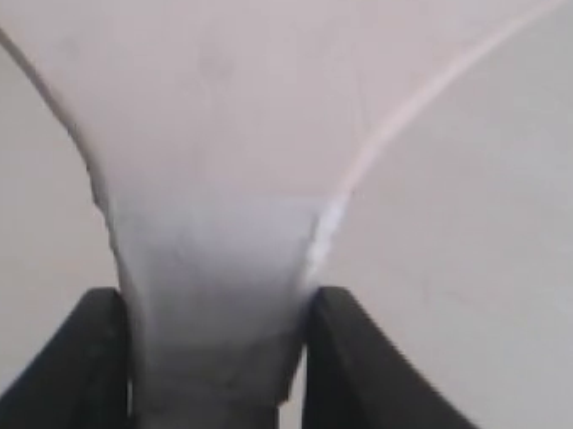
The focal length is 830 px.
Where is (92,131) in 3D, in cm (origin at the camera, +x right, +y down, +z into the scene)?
(-2.2, -0.9, 9.4)

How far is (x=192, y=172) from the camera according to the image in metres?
0.096

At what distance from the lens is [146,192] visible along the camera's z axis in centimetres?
9.7

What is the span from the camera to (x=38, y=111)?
0.664ft

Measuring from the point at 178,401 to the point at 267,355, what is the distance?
0.012m

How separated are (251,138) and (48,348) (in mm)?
34

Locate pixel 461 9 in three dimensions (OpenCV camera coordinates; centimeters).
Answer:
(2.0, -2.3, 9.5)

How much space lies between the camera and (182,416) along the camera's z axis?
0.107 metres

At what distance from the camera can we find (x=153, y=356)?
0.340 feet

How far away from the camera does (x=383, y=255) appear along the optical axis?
217 millimetres

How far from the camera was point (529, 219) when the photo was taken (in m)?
0.219

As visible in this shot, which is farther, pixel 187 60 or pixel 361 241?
pixel 361 241

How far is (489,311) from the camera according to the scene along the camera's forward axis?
0.730ft

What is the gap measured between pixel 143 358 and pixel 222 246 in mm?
18

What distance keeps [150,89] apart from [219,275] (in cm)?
2.4

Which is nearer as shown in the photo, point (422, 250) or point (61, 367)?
point (61, 367)

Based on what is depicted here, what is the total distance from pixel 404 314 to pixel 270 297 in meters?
0.123

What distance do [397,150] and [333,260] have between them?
0.032 metres

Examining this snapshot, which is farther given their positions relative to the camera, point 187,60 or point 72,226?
point 72,226

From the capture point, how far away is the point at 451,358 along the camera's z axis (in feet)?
0.734

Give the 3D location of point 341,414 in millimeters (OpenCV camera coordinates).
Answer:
(6, 22, 97)
